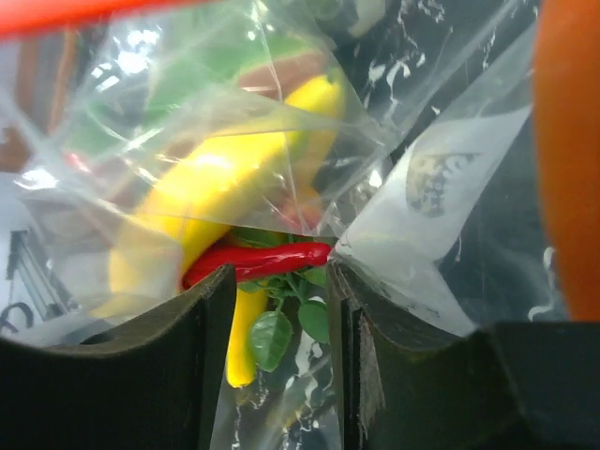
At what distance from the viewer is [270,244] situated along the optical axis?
6.52 inches

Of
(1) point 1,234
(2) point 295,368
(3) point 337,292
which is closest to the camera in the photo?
(3) point 337,292

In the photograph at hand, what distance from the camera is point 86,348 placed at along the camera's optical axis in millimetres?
65

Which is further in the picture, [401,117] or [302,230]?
[401,117]

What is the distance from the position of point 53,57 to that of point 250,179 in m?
0.539

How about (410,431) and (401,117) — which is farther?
(401,117)

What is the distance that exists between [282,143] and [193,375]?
9.1 centimetres

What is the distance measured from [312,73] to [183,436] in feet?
0.433

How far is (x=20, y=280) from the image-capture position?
2.084 feet

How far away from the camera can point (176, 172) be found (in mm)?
151

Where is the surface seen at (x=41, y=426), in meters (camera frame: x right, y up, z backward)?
(-0.031, -0.024, -0.044)

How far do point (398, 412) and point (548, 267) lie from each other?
11.1 cm

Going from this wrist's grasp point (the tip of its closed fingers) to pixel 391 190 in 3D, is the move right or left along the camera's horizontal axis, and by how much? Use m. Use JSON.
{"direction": "right", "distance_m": 0.043}

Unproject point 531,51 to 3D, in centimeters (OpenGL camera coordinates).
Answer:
(9.2, 7.1, -14.6)

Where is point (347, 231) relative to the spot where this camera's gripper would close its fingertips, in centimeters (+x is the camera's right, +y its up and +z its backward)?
(2.6, 1.6, 0.6)

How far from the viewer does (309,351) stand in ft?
0.712

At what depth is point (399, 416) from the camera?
0.214 ft

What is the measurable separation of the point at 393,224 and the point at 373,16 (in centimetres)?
11.5

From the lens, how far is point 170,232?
0.151 meters

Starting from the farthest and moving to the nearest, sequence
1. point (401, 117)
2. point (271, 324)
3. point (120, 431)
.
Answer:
point (271, 324) > point (401, 117) > point (120, 431)

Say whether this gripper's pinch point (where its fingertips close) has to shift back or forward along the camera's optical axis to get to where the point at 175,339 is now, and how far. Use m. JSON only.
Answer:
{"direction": "back", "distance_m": 0.066}

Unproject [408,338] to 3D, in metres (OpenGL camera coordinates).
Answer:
(0.021, -0.021, -0.071)

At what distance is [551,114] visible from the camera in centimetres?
14.1

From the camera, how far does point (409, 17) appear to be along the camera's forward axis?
180 millimetres

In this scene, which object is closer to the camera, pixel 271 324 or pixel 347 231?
pixel 347 231

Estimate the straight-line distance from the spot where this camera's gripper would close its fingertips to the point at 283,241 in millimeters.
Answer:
21

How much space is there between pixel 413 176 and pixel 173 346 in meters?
0.109
